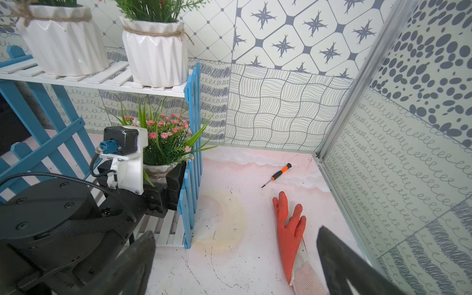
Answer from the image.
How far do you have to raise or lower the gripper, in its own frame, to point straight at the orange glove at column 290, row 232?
Down: 24.3 cm.
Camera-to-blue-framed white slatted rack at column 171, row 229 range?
35.6 cm.
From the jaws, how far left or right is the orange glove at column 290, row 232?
Right: 12.7 cm.
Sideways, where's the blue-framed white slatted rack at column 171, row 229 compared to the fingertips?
Left: 13.6 cm.
